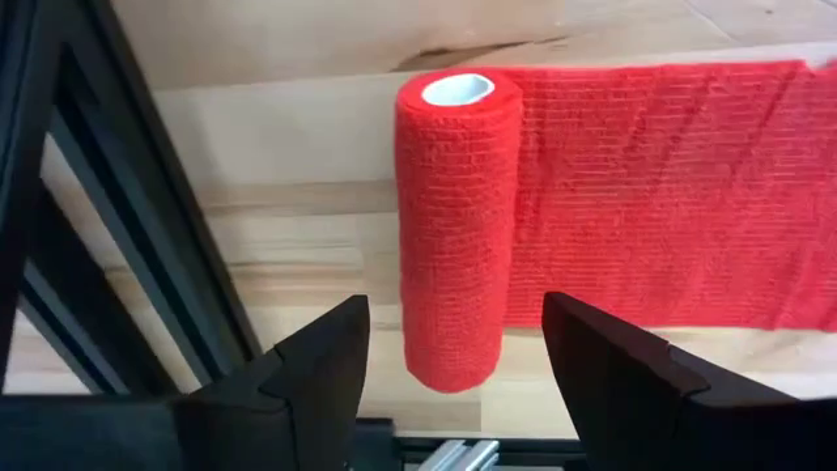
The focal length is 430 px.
Question: If I crop a thin strip at a time from the right side, which of the short roll or the flat strip stays in the picture longer?
Answer: the short roll

Question: To guide a person at the camera from the short roll to the flat strip, do I say go left or right?
Answer: right

